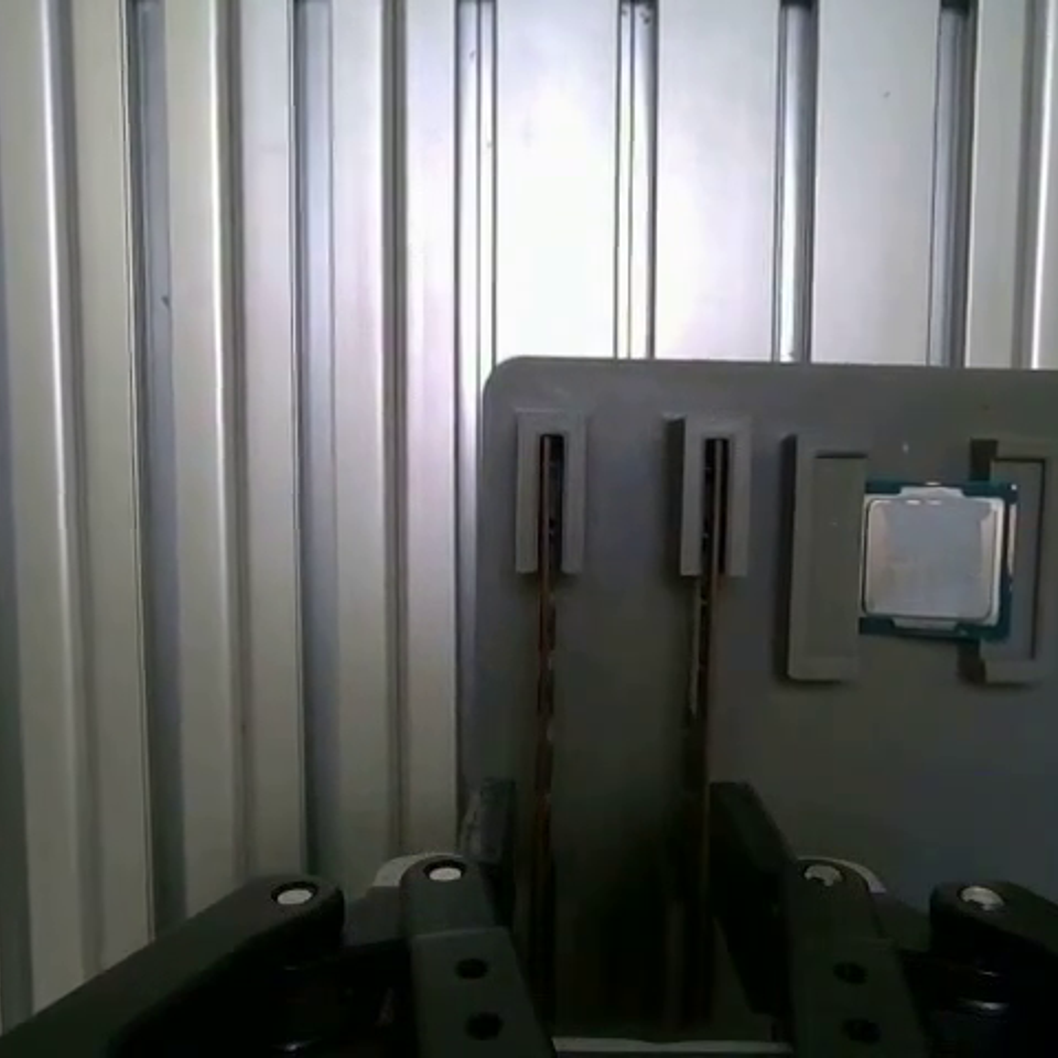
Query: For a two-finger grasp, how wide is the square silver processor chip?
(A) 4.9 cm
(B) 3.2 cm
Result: B
